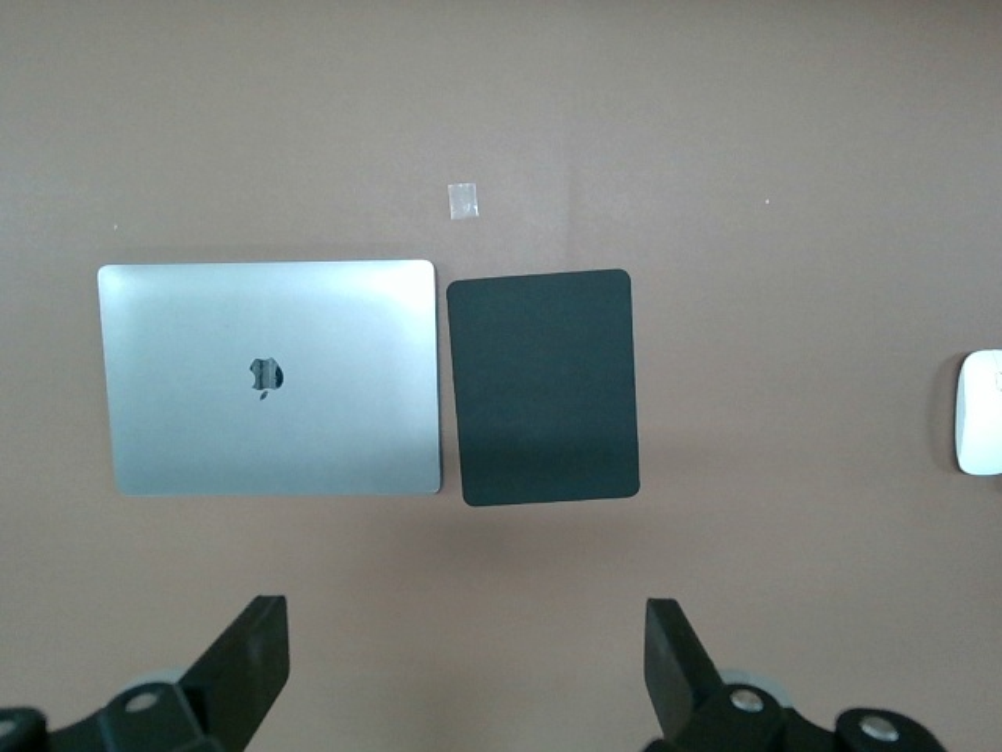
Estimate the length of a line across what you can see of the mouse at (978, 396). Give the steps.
Actual size ~ 10.9 cm
Edges: (978, 351), (978, 473)
Size in the image = 473 - 351 = 122 px
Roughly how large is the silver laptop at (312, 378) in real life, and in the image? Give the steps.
Actual size ~ 30.6 cm
Edges: (107, 382), (437, 376)
Size in the image = sqrt((437 - 107)**2 + (382 - 376)**2) = 330 px
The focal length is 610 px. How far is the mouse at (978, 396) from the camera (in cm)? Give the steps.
Distance from the camera = focal length * actual size / size in the image = 610 * 10.9 / 122 = 54.5 cm
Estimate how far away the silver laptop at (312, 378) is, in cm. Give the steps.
Distance from the camera = focal length * actual size / size in the image = 610 * 30.6 / 330 = 56.6 cm
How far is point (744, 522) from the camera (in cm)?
55.9
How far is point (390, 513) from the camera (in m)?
0.566
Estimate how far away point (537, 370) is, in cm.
54.5
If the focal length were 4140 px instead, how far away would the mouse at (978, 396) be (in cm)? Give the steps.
Distance from the camera = focal length * actual size / size in the image = 4140 * 10.9 / 122 = 369.9 cm
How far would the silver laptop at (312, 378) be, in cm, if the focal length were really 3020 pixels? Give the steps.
Distance from the camera = focal length * actual size / size in the image = 3020 * 30.6 / 330 = 280.0 cm
